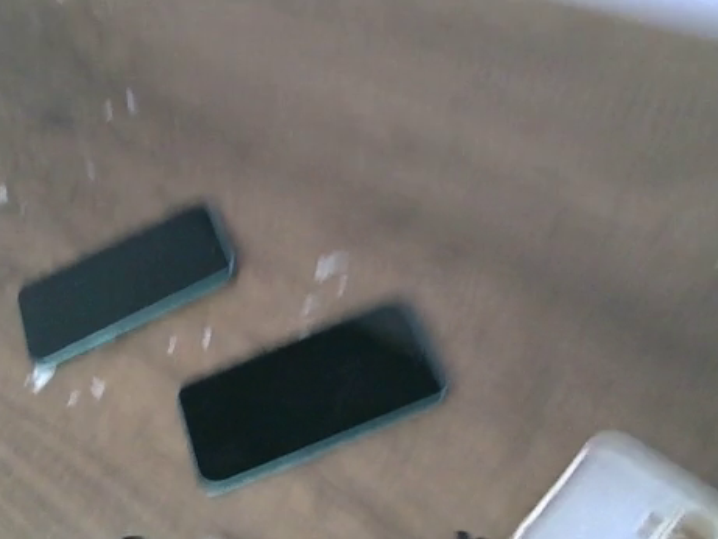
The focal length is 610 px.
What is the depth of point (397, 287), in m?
0.37
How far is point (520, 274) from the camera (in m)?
0.35
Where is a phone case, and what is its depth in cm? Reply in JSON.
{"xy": [630, 538], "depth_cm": 28.4}
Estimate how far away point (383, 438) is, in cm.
33.1
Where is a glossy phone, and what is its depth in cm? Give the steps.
Location: (176, 260)
Edge pixels: (26, 333), (226, 235)
Span in the image = sqrt((226 - 26)^2 + (333 - 235)^2) = 223 px
Actual span ≈ 14.8 cm
Depth = focal length * actual span / span in the image = 610 * 14.8 / 223 = 40.5 cm
